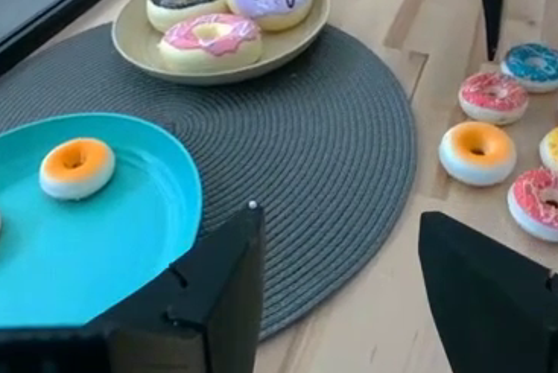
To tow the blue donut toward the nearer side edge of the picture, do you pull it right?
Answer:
Yes
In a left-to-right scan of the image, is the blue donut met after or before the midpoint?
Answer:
After
